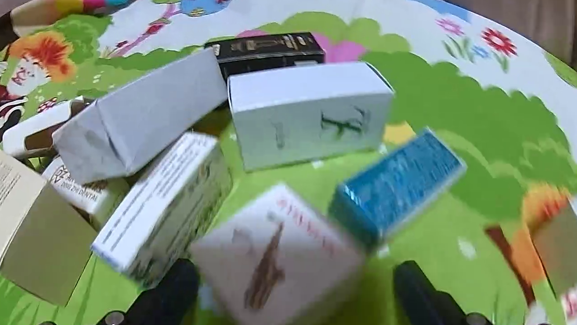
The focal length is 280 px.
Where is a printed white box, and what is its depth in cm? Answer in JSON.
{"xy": [166, 202], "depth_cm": 10.0}
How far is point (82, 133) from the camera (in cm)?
9.0
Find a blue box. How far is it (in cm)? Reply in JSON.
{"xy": [396, 184], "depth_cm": 11.3}
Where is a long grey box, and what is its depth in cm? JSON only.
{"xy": [143, 124], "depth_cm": 10.3}
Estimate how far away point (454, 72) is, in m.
0.210
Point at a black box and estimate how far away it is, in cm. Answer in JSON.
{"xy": [268, 48], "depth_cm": 16.8}
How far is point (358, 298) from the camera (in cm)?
11.0
